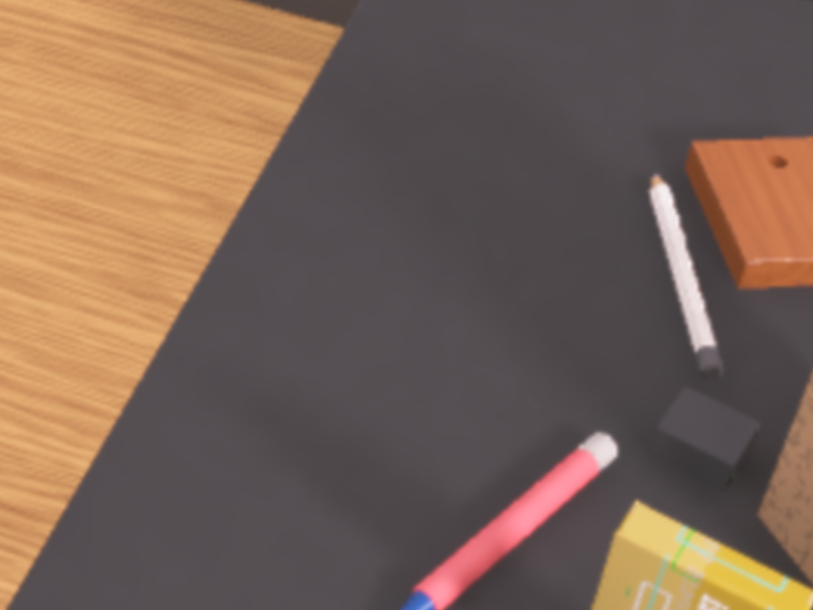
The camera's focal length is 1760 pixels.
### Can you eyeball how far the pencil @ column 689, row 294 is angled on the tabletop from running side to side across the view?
85 deg

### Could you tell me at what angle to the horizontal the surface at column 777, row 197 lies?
0 deg

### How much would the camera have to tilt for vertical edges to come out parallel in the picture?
45 deg

